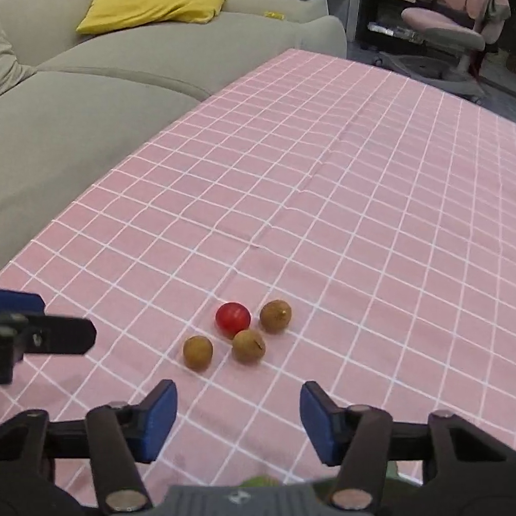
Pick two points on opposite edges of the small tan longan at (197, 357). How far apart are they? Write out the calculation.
Real size: about 3.0 cm
Edges: (197, 335), (197, 371)
Apparent size = 371 - 335 = 36 px
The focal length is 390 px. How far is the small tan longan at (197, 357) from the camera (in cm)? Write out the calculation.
Depth = focal length * real size / apparent size = 390 * 3.0 / 36 = 32.5 cm
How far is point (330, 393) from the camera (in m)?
0.310
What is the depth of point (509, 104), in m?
1.794
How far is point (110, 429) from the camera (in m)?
0.083
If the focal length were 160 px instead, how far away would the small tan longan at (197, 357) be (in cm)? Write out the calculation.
Depth = focal length * real size / apparent size = 160 * 3.0 / 36 = 13.3 cm
